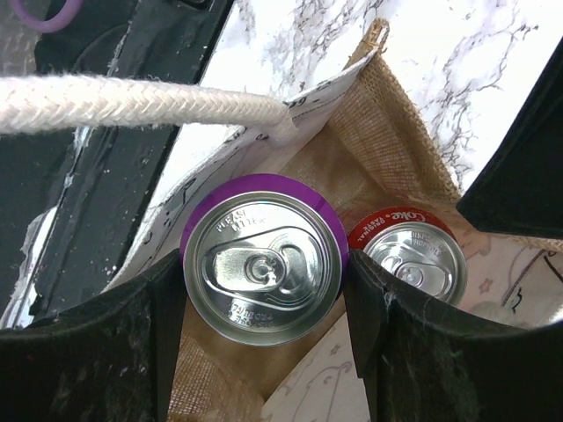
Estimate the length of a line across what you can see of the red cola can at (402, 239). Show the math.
Actual span: about 5.4 cm
Edge pixels: (363, 219), (466, 273)
Span in the image = sqrt((466 - 363)^2 + (273 - 219)^2) = 116 px
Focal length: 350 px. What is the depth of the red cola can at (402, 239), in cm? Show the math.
Distance from the camera = focal length * actual span / span in the image = 350 * 5.4 / 116 = 16.3 cm
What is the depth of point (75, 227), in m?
0.28
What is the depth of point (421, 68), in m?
0.27
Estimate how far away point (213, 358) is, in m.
0.28
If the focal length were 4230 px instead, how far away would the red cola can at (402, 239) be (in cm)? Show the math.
Distance from the camera = focal length * actual span / span in the image = 4230 * 5.4 / 116 = 196.9 cm
